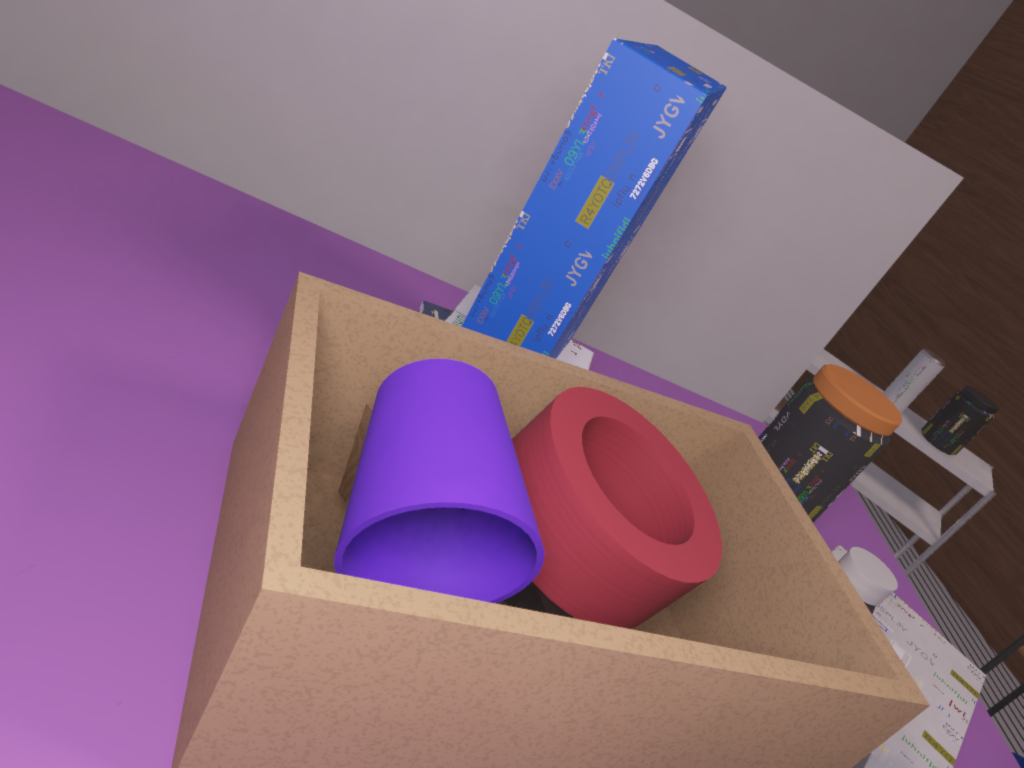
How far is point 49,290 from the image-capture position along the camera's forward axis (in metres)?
0.475

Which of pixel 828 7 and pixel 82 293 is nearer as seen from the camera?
pixel 82 293

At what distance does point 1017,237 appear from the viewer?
2.929 meters

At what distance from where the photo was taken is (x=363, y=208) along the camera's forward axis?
0.876 m

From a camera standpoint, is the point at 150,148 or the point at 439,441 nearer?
the point at 439,441

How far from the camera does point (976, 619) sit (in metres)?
2.683

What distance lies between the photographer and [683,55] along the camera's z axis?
31.26 inches

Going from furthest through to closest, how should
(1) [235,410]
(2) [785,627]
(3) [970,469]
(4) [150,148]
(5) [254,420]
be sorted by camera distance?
1. (3) [970,469]
2. (4) [150,148]
3. (1) [235,410]
4. (2) [785,627]
5. (5) [254,420]

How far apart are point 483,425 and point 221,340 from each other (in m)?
0.277

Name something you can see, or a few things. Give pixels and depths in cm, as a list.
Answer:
- box [593, 195]: 44.6 cm

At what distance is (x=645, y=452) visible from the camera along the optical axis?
16.52 inches

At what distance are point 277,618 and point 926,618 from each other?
0.625m

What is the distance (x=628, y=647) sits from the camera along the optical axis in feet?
0.935

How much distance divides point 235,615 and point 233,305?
34.0 cm

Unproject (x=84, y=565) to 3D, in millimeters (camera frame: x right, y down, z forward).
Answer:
(-190, 81, 343)

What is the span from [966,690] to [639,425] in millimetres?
371

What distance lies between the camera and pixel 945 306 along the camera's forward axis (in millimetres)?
3124

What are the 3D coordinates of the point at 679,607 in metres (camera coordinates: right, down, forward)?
(0.109, 0.145, 0.499)
